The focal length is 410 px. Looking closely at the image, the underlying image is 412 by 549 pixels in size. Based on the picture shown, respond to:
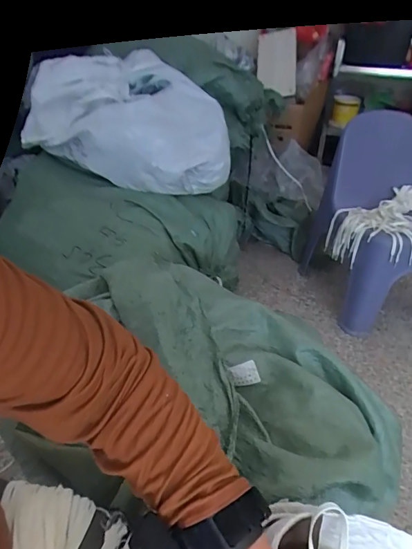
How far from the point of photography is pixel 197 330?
0.676 metres

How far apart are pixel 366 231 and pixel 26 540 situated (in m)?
1.021

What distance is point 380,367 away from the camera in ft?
3.766

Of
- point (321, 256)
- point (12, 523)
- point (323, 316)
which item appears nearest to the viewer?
point (12, 523)

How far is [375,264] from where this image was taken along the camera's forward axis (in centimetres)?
114.6

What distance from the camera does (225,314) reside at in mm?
717

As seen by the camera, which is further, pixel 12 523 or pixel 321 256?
pixel 321 256

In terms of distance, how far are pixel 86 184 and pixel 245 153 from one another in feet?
2.199

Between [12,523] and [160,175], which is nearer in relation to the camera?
[12,523]

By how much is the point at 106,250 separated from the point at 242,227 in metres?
0.708

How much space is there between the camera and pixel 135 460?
312 mm

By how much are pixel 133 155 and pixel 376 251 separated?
716mm

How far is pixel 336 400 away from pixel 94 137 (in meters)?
0.911

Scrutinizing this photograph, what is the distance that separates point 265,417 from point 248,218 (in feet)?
3.365

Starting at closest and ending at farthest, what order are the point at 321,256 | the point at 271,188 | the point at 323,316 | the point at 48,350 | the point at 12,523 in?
1. the point at 48,350
2. the point at 12,523
3. the point at 323,316
4. the point at 321,256
5. the point at 271,188

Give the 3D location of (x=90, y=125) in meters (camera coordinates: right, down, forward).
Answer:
(-0.321, -0.413, 1.126)

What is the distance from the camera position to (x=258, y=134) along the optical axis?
1.574 m

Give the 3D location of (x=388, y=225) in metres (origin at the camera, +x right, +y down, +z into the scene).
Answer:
(0.509, -0.136, 1.131)

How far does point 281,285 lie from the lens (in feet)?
4.752

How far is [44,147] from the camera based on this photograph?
1.212 meters

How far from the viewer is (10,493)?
0.466 meters

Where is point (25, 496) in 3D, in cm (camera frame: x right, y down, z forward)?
(-20.4, 25.1, 46.0)

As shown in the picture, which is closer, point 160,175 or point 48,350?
point 48,350
